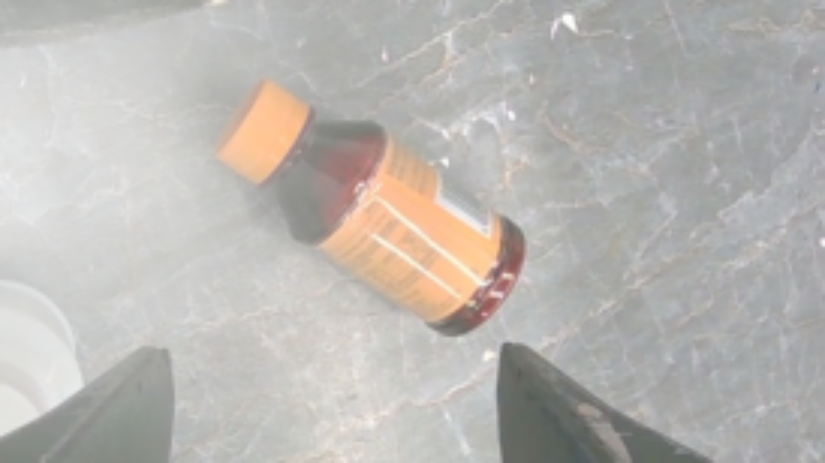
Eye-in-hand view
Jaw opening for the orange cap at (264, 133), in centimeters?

1.9

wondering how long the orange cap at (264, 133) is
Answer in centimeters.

2.8

